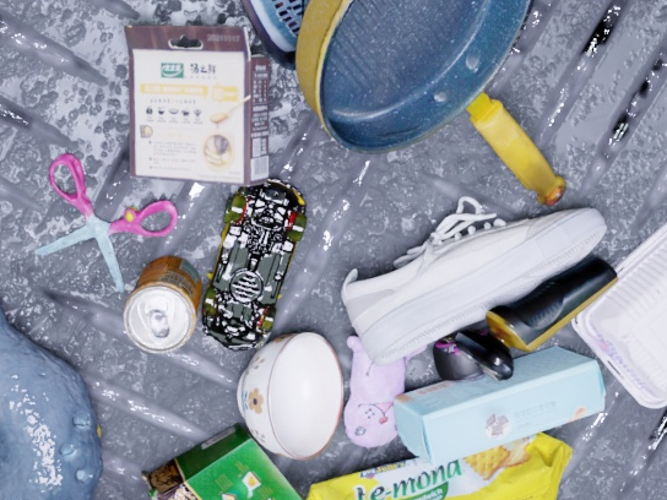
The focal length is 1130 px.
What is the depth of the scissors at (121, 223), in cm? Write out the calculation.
Edges: (49, 167), (175, 228)
Real size across the view ≈ 12.4 cm
Size in the image = √((175 - 49)² + (228 - 167)²) = 140 px
Depth = focal length · real size / size in the image = 1130 · 12.4 / 140 = 100.1 cm
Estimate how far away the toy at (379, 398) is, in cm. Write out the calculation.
Edges: (359, 338), (353, 443)
Real size across the view ≈ 9.7 cm
Size in the image = √((359 - 353)² + (443 - 338)²) = 105 px
Depth = focal length · real size / size in the image = 1130 · 9.7 / 105 = 104.4 cm
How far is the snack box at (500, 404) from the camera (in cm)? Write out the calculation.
Edges: (398, 436), (601, 370)
Real size across the view ≈ 19.1 cm
Size in the image = √((601 - 398)² + (436 - 370)²) = 213 px
Depth = focal length · real size / size in the image = 1130 · 19.1 / 213 = 101.3 cm
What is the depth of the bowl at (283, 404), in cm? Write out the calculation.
Edges: (296, 332), (296, 460)
Real size across the view ≈ 11.4 cm
Size in the image = 460 - 332 = 128 px
Depth = focal length · real size / size in the image = 1130 · 11.4 / 128 = 100.6 cm
